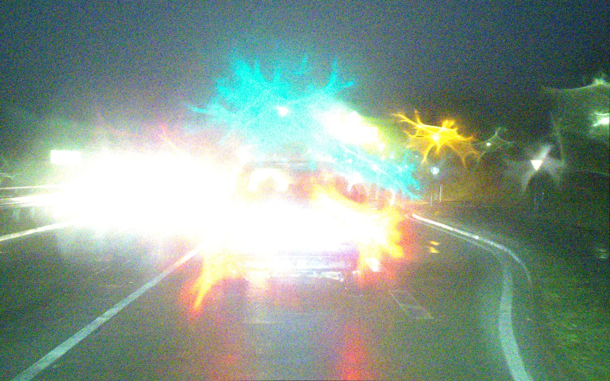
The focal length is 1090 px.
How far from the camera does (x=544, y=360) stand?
9.30 meters

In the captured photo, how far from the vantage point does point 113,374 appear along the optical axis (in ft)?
27.5

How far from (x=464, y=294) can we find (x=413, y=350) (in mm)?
4798

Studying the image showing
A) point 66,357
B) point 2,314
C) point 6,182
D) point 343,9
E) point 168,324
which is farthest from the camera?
point 343,9

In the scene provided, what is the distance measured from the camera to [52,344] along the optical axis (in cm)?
943

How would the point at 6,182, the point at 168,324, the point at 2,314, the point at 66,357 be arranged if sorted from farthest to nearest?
the point at 6,182, the point at 2,314, the point at 168,324, the point at 66,357

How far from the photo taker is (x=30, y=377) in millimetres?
8153

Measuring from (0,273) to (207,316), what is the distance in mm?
5711

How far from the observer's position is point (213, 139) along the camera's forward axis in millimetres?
12545

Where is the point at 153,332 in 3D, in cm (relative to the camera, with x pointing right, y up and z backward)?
(-143, -140, -1047)

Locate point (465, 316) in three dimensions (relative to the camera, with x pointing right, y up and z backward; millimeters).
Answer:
(1763, -1398, -11779)

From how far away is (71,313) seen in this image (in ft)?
39.2

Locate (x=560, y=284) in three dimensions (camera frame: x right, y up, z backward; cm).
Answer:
(357, -135, -1510)

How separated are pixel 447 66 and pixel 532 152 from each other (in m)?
10.7

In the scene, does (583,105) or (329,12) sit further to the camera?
(329,12)

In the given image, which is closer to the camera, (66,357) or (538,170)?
(66,357)

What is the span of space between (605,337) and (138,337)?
169 inches

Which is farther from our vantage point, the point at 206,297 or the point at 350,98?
the point at 350,98

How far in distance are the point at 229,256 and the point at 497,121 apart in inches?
1661

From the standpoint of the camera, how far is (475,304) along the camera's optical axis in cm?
1312

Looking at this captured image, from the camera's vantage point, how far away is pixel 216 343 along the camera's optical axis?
9989 millimetres

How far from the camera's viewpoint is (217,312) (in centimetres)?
1224

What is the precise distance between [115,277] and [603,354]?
9118 millimetres
